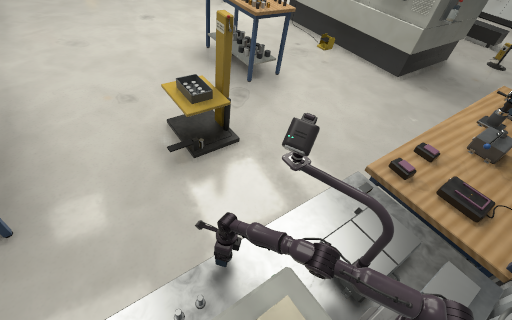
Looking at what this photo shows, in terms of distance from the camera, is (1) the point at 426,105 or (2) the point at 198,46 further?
(2) the point at 198,46

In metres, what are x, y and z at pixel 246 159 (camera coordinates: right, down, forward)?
(-0.089, -0.005, 2.566)

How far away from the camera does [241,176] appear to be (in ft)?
7.900

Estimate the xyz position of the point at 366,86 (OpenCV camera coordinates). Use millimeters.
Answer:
(1576, -1048, 3908)

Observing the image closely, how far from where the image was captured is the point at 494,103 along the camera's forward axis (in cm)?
209.5

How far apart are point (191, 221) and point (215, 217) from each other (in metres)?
0.179

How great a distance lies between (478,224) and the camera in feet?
4.016

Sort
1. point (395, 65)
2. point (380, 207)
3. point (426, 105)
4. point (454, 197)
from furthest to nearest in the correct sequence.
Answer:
point (395, 65) → point (426, 105) → point (454, 197) → point (380, 207)

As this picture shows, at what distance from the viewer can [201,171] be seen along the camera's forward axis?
2.393 m

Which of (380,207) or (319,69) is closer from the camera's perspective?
(380,207)

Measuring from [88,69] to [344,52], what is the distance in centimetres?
388.5

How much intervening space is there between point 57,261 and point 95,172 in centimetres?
75.4

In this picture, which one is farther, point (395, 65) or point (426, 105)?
point (395, 65)

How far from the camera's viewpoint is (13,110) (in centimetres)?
265.7

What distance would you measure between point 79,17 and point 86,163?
3.436 metres

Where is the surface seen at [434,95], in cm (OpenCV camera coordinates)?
(258.2, -93.3, 396.5)

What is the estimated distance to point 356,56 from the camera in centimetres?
464.3

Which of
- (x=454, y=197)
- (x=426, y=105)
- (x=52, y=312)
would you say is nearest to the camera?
(x=454, y=197)

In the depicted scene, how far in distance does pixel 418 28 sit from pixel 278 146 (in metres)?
2.693

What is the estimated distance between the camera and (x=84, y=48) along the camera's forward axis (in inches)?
145.71

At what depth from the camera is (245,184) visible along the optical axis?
2.349m

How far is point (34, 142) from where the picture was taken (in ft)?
7.867

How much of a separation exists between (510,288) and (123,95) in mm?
3377
